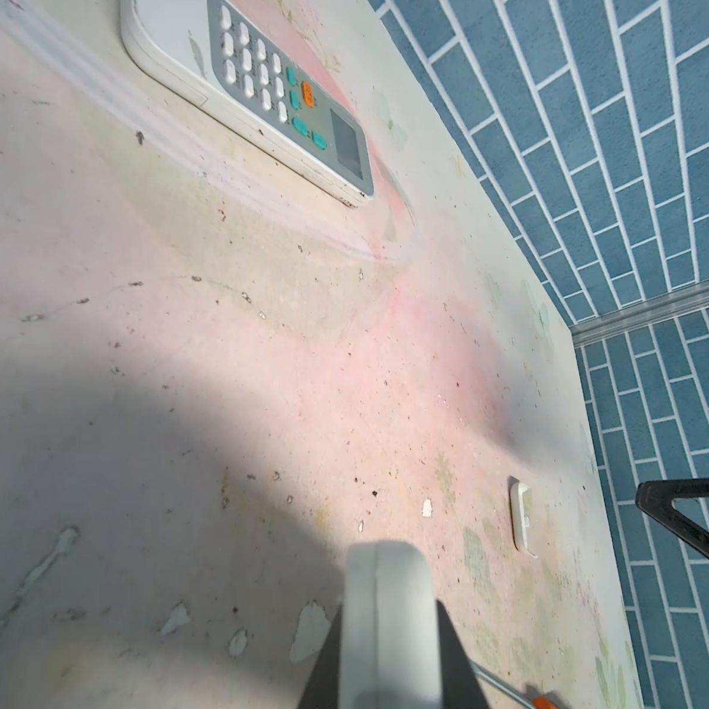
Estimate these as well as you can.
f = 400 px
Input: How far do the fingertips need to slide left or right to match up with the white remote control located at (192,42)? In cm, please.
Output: 7.5 cm left
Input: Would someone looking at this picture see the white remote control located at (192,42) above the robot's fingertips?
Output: yes
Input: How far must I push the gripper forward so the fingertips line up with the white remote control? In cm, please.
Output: roughly 13.9 cm
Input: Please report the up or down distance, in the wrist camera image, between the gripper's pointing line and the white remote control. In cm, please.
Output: 13.2 cm up
